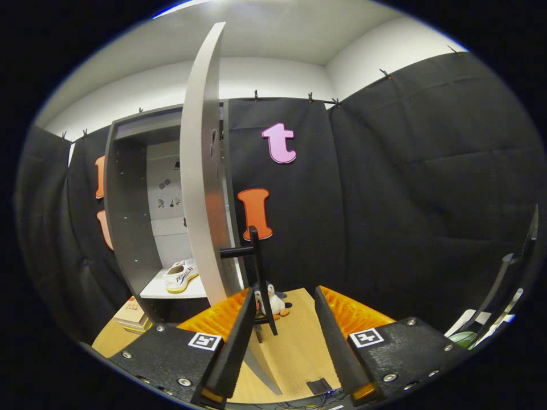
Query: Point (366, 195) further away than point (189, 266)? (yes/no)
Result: Yes
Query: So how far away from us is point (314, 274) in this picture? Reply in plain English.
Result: About 1044 millimetres from the camera.
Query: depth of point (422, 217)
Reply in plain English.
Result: 603 millimetres.
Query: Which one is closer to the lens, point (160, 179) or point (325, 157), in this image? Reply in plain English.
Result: Should be point (160, 179).
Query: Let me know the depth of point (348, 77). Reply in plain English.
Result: Around 919 millimetres.
